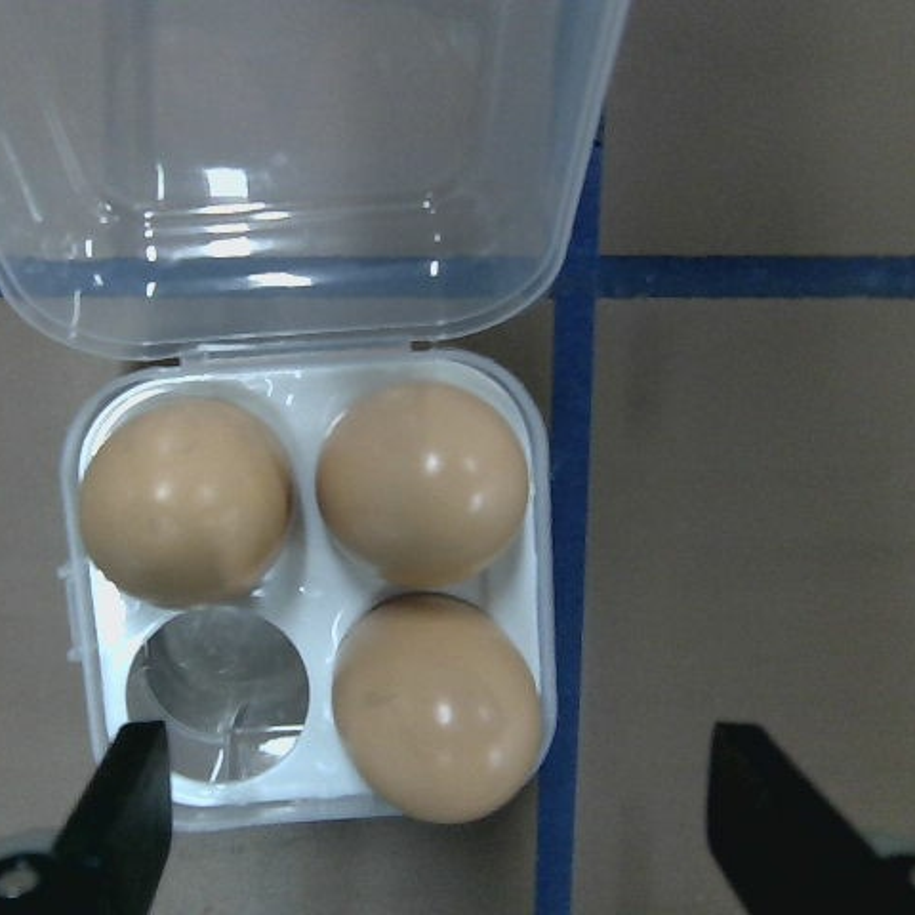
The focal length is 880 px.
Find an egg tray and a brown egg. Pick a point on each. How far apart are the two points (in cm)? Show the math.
Egg tray: at (317, 589), depth ≈ 19.0 cm
Brown egg: at (437, 704), depth ≈ 16.5 cm
Gap in the image plane ≈ 2.9 cm
Depth gap = 19.0 − 16.5 = 2.5 cm
Distance = √(gap in the image plane² + depth gap²) = √(2.9² + 2.5²) = 3.8 cm
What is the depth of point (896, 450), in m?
0.218
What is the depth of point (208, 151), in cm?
20.2
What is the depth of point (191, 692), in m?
0.216
